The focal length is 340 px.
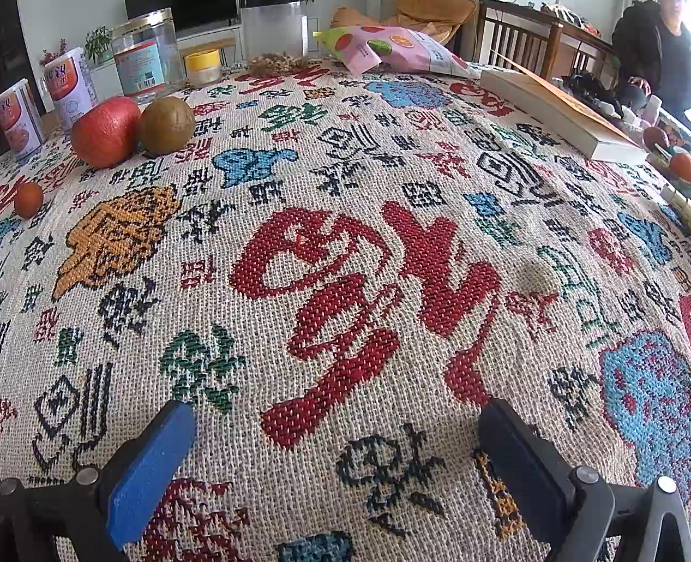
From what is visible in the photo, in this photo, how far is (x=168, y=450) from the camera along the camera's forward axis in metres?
0.08

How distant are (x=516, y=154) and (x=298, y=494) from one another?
265mm

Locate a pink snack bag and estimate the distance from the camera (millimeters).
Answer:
[385, 48], 334 millimeters

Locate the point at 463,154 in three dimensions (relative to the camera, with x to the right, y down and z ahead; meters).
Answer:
(0.082, -0.089, 0.214)

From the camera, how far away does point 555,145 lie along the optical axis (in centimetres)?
26.2

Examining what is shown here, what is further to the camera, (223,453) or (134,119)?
(134,119)

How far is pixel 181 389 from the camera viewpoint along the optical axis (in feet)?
0.36

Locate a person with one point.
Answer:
(668, 46)

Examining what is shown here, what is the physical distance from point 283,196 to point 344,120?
119 mm

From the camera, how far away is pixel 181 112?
0.708 feet

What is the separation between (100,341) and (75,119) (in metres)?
0.40

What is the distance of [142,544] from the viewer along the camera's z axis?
71 millimetres

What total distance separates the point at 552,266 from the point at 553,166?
13.2 cm

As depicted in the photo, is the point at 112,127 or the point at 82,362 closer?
the point at 82,362

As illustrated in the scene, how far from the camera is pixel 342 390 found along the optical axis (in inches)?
4.43

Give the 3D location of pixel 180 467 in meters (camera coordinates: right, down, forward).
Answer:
(-0.056, 0.063, 0.092)

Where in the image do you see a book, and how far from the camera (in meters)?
(559, 111), 0.270 meters

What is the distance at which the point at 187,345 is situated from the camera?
0.12 meters

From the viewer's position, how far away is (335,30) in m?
0.36

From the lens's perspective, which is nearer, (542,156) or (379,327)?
(379,327)
